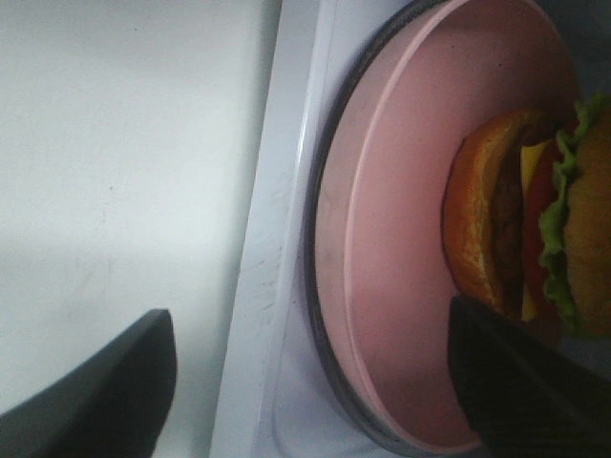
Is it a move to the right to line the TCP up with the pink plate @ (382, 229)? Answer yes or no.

yes

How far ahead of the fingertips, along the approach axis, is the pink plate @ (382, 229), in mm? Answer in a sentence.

The gripper's remaining advance to be level with the pink plate @ (382, 229) is 110 mm.

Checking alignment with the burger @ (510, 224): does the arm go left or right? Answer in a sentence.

Aligning the TCP with the burger @ (510, 224) requires a shift to the right.

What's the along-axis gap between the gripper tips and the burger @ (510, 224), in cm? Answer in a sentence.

Along the tool axis, the burger @ (510, 224) sits beyond the tool tip by 11.2 cm.

